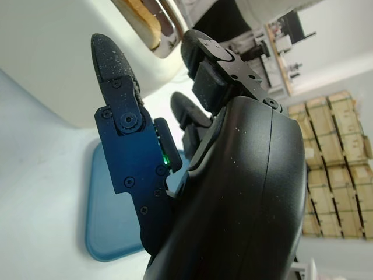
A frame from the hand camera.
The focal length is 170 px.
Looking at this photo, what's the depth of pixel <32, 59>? 16.8 cm
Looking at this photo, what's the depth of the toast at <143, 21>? 15.0 cm
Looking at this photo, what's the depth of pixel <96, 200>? 23.8 cm
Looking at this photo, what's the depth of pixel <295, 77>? 317.0 cm
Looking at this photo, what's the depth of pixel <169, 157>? 7.8 cm
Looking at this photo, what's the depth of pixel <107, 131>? 7.3 cm
